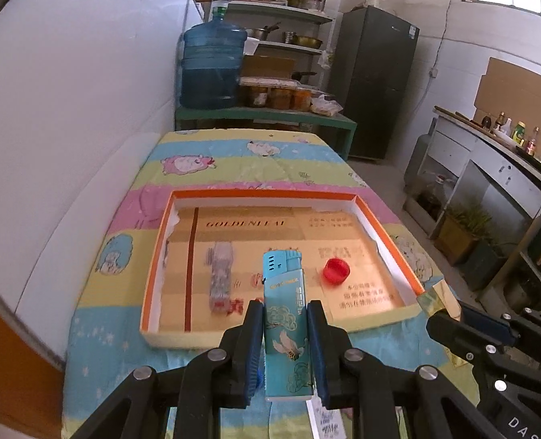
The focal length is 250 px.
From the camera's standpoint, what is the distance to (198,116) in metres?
0.92

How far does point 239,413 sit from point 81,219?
282mm

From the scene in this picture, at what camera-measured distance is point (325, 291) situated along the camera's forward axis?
0.870ft

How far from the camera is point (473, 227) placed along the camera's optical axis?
1008 millimetres

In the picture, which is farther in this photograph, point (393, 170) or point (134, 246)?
point (393, 170)

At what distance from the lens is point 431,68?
5.106 feet

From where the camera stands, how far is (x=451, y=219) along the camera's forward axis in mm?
1107

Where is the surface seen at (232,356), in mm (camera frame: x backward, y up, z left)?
(-76, -47, 14)

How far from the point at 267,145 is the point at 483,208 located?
4.651 ft

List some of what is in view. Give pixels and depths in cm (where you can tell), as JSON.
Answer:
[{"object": "red cap", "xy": [336, 272], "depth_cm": 28.4}, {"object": "white lighter", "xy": [326, 421], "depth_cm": 14.2}, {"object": "shallow orange-rimmed box", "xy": [152, 284], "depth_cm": 22.0}, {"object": "clear patterned lighter", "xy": [219, 276]}, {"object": "teal lighter", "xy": [286, 316], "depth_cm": 11.3}]

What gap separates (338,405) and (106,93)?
441mm

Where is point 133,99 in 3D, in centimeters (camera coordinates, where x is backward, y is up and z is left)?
(-40.8, 25.2, 28.3)

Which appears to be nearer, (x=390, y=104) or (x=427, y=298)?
(x=427, y=298)

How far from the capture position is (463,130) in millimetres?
967

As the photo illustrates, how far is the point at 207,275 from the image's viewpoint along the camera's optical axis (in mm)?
262

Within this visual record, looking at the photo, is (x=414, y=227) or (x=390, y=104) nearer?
(x=414, y=227)

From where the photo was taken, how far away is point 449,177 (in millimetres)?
1230

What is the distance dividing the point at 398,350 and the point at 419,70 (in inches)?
98.52
